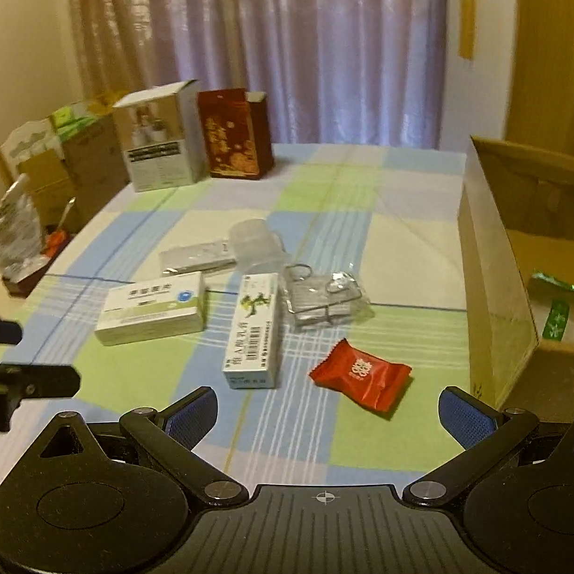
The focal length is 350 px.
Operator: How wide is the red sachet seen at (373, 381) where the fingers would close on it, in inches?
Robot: Roughly 1.5 in
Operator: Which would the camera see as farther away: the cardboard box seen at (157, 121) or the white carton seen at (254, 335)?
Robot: The cardboard box
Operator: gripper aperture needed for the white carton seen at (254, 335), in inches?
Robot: Roughly 1.7 in
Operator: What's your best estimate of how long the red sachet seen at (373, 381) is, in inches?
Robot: Roughly 2.7 in
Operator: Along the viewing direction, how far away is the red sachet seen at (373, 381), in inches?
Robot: Roughly 10.7 in
